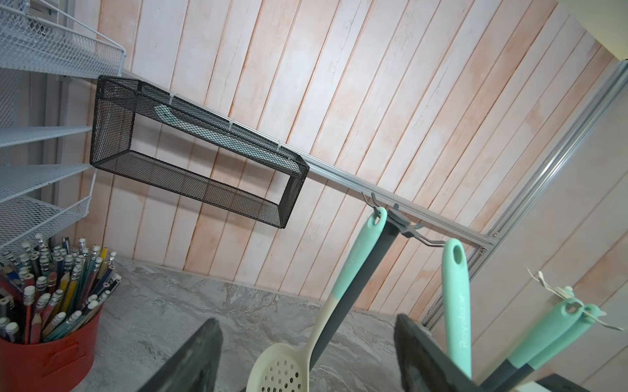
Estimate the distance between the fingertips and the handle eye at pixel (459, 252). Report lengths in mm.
The handle eye at pixel (459, 252) lies roughly 128 millimeters from the fingertips.
